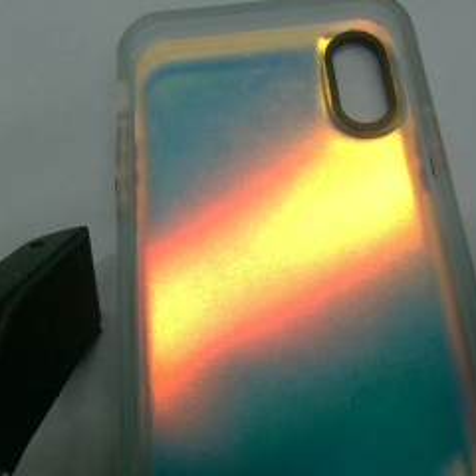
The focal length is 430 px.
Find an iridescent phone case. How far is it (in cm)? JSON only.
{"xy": [284, 268], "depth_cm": 9.9}
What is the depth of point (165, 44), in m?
0.120
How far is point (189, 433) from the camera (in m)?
0.089
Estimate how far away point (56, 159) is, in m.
0.109
